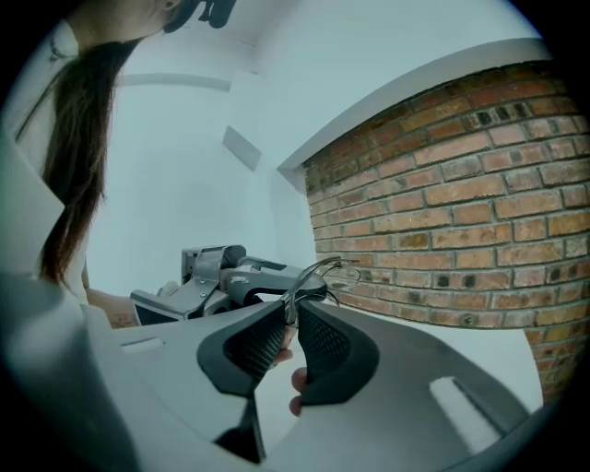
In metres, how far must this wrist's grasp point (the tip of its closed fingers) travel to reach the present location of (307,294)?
0.047

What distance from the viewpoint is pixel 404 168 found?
1.117 feet

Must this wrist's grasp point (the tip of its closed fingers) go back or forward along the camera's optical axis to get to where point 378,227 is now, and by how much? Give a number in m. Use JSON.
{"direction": "forward", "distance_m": 0.329}

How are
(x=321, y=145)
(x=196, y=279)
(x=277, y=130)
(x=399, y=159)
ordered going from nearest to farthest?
(x=196, y=279) → (x=399, y=159) → (x=321, y=145) → (x=277, y=130)

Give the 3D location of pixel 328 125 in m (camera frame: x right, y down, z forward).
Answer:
(0.107, -0.355, 0.377)

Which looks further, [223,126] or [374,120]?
[223,126]

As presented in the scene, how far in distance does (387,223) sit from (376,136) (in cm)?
30.6

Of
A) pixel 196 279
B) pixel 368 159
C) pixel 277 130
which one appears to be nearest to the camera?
pixel 196 279

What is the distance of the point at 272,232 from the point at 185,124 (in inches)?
28.93

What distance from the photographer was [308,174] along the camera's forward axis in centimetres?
68.5

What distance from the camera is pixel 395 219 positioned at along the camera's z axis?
0.388 meters

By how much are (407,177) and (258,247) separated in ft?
2.042

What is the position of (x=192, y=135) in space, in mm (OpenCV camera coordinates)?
(-516, -504, 512)

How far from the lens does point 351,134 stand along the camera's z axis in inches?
18.00

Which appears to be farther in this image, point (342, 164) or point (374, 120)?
point (342, 164)

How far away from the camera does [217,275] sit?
0.130 meters

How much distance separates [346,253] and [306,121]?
53.3cm

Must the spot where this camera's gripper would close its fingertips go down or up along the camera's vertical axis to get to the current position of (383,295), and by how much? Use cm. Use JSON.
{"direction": "down", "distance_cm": 16.2}

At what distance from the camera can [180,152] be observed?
1.578 ft

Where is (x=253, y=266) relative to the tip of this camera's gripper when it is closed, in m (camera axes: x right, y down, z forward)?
(-0.043, -0.016, 0.053)

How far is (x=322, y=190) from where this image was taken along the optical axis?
0.624m

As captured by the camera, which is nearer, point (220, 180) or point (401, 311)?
point (401, 311)

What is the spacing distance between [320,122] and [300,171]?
0.325 meters

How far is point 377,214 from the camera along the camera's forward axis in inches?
17.06

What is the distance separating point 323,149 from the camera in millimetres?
583

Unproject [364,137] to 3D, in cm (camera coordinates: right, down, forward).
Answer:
(25.4, -36.0, 42.1)

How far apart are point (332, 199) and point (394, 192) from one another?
256 millimetres
